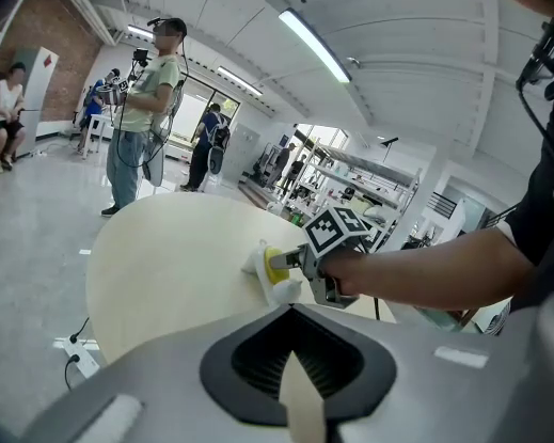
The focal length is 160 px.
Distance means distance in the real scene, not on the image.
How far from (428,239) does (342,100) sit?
5572mm

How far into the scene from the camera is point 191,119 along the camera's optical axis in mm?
4490

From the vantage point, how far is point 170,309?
208mm

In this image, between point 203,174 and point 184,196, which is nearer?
point 184,196

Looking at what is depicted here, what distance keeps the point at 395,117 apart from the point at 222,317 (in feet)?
11.965

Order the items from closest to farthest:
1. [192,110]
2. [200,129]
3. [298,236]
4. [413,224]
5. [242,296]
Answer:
1. [242,296]
2. [298,236]
3. [413,224]
4. [200,129]
5. [192,110]

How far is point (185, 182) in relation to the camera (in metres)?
3.260

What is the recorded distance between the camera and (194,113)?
4.456 m

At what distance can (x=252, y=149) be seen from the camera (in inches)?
207.86

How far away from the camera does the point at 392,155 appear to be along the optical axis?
220.79 inches

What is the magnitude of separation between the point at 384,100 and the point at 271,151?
427.3cm

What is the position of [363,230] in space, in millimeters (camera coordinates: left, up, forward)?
(-145, -14, 249)

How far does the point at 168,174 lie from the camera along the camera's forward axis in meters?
3.167

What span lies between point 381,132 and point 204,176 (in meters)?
3.514

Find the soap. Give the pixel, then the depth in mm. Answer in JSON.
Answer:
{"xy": [275, 275], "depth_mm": 346}

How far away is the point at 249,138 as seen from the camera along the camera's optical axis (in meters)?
5.006

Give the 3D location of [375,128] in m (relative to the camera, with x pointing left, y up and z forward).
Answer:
(-1.942, 1.890, 2.675)

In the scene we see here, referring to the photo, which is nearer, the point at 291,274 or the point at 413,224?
the point at 291,274
